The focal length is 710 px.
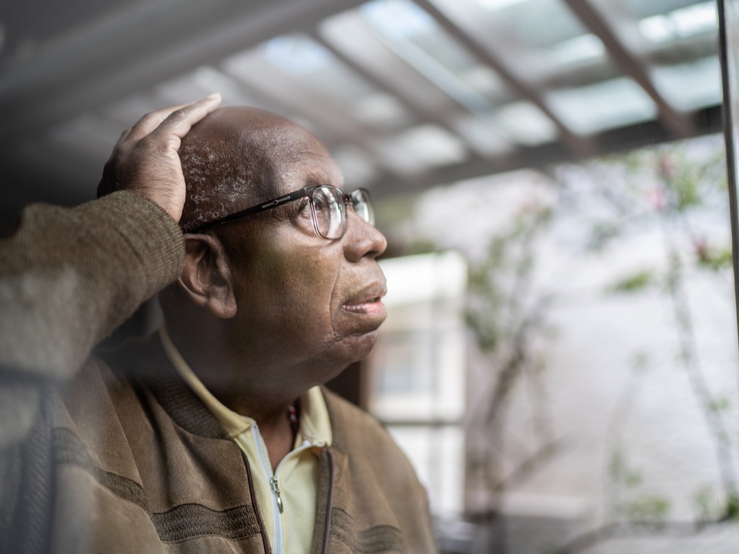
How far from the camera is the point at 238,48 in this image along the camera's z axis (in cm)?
118

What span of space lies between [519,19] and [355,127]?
522 millimetres

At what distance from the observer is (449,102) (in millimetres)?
2238

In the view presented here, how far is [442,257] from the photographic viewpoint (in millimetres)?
2923

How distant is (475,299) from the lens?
306cm

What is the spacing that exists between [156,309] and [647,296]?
7.38ft

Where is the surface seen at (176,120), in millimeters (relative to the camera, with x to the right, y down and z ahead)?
(-251, -203, 922)

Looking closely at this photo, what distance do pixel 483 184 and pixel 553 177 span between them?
1.09 ft

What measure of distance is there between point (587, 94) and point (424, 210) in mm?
614

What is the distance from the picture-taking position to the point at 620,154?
93.9 inches

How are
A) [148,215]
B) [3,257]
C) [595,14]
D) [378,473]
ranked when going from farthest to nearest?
[595,14] → [378,473] → [148,215] → [3,257]

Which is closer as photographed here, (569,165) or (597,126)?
(597,126)

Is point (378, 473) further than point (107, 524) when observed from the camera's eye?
Yes

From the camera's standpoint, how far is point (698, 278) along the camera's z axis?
252 centimetres

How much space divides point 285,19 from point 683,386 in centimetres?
205

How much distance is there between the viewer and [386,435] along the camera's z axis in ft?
4.08

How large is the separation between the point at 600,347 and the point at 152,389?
7.40ft

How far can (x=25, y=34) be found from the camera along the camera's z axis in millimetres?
838

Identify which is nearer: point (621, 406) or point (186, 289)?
point (186, 289)

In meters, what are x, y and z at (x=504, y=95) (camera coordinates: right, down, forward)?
(0.43, -0.58, 2.29)

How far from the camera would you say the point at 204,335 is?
0.94 metres

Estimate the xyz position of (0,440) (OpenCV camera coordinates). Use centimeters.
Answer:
(-32, 14, 62)

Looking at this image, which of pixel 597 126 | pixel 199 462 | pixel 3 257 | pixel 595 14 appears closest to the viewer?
pixel 3 257
